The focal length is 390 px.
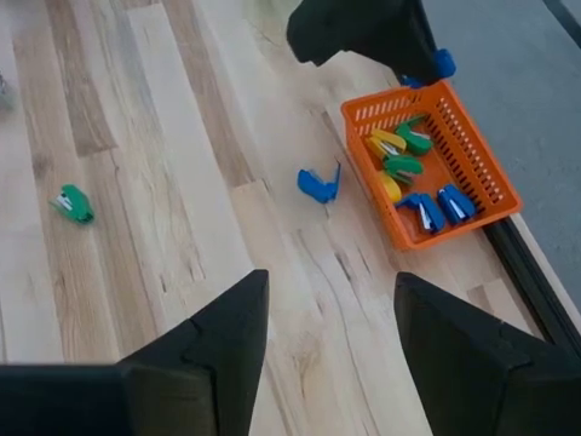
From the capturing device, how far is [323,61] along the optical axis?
0.765 ft

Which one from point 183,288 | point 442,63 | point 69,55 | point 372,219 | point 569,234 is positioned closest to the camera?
point 442,63

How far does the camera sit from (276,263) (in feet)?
1.210

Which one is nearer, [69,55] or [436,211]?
[436,211]

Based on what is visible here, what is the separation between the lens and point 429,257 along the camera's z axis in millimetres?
377

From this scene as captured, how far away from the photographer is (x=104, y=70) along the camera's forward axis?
44.2 centimetres

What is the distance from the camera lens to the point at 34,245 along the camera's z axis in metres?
0.367

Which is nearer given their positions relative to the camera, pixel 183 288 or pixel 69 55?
pixel 183 288

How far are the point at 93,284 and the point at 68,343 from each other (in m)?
0.053

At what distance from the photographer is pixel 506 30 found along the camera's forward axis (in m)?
1.649

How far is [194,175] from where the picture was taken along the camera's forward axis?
0.399 meters

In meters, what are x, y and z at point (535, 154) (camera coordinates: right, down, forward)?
(0.906, -0.235, 1.430)

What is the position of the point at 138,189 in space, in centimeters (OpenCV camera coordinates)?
(-15.0, -2.8, 39.1)

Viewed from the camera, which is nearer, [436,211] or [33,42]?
[436,211]

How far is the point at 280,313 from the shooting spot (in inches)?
13.89

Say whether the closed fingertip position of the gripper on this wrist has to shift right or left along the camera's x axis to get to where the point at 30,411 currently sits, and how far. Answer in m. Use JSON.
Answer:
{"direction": "left", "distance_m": 0.036}

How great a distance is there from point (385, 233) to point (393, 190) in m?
0.042

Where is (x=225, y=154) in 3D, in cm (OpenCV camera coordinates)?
(-6.7, -6.6, 40.9)

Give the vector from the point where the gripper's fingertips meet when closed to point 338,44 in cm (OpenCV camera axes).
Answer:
(1.5, -11.8, 11.4)

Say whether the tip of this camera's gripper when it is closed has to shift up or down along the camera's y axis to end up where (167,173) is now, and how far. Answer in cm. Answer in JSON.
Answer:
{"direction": "up", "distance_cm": 6.4}

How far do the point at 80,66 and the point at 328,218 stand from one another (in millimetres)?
327

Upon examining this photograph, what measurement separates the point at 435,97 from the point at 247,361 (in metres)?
0.381

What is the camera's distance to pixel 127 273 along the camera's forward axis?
0.360 meters

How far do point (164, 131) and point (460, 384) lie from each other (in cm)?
40.1

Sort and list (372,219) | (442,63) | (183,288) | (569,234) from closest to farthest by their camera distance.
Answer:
1. (442,63)
2. (183,288)
3. (372,219)
4. (569,234)

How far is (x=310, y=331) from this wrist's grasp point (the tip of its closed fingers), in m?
0.253

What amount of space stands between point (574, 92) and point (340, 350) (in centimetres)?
173.2
